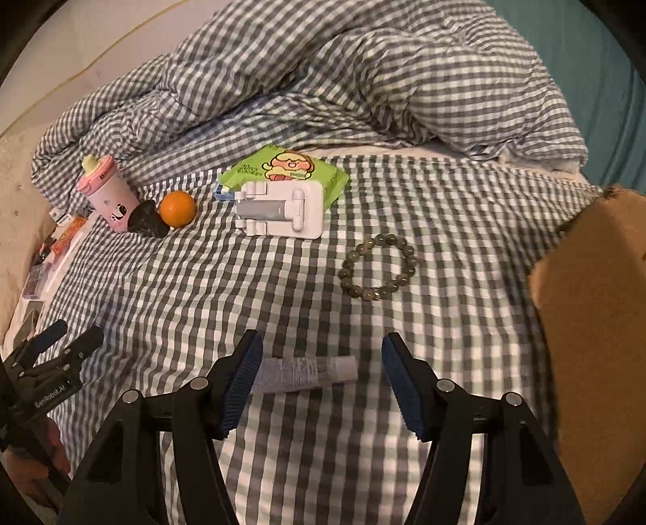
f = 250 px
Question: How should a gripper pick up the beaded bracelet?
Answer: Pinch it gently by a few beads and lift slowly so the string isn't strained.

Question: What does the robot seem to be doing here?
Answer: Picking up small items from a bed

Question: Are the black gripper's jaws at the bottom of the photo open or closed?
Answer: Open

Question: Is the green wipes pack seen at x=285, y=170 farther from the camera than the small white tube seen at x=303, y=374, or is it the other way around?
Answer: The green wipes pack

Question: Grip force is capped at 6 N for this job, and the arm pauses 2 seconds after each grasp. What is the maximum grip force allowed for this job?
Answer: 6 N

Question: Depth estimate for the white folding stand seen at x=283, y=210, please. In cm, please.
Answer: About 26.4 centimetres

